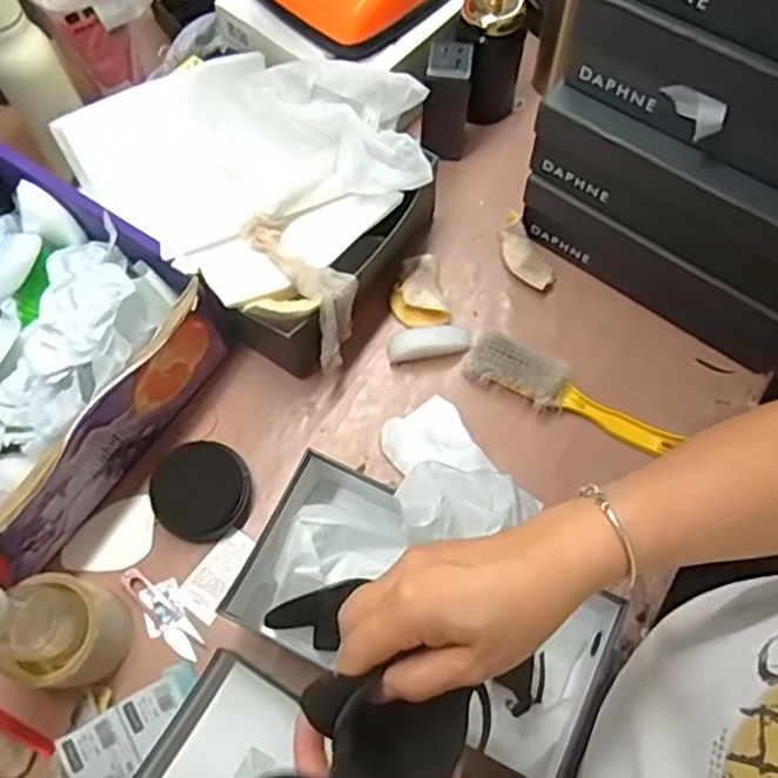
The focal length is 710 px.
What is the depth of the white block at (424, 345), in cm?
74.3
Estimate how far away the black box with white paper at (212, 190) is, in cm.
74.9
